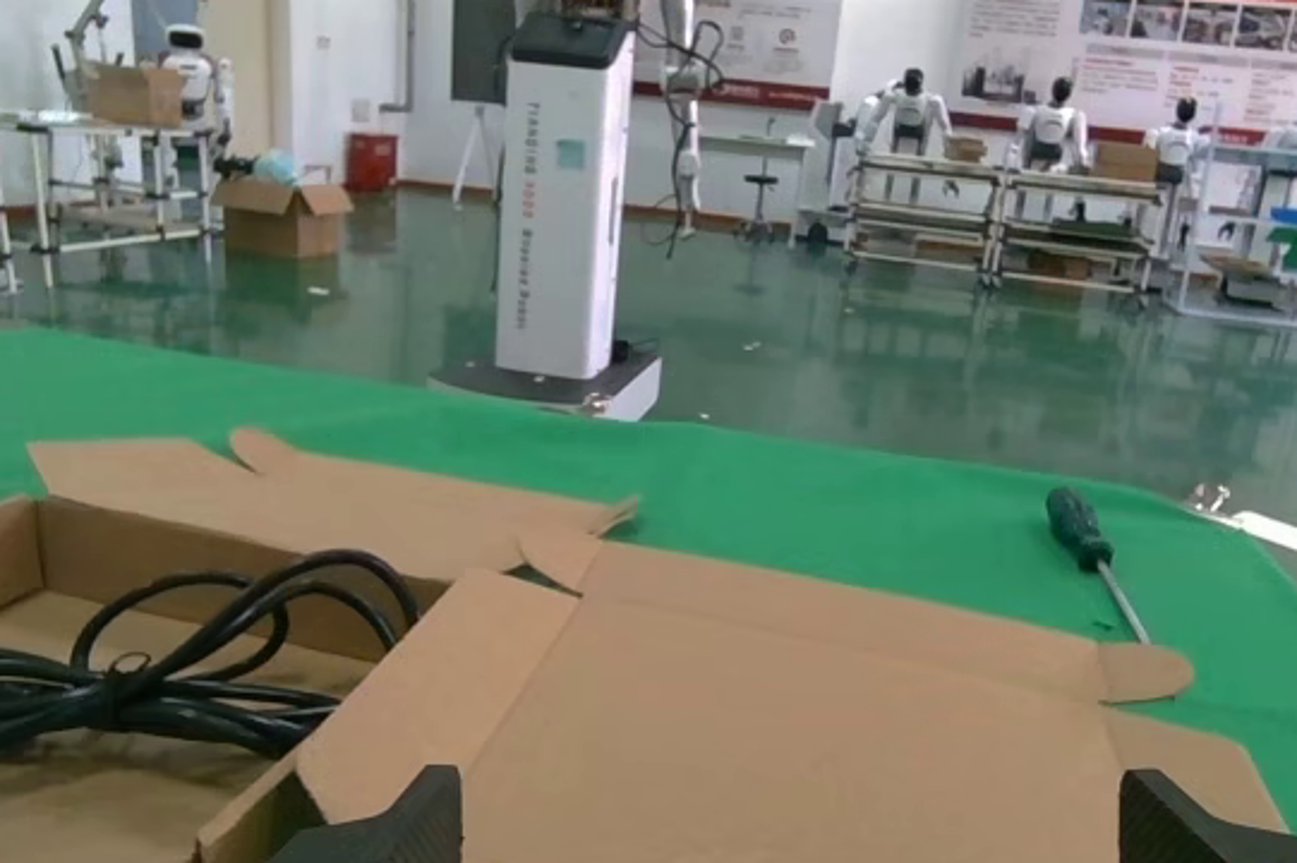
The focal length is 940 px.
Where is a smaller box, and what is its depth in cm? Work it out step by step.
Location: (1115, 161)
Edge pixels: (1095, 158), (1157, 165)
Span in the image = sqrt((1157 - 1095)^2 + (165 - 158)^2) = 62 px
Actual span ≈ 37.5 cm
Depth = focal length * actual span / span in the image = 940 * 37.5 / 62 = 568.5 cm
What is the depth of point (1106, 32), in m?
6.05
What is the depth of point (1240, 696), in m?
0.49
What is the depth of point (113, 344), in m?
0.88
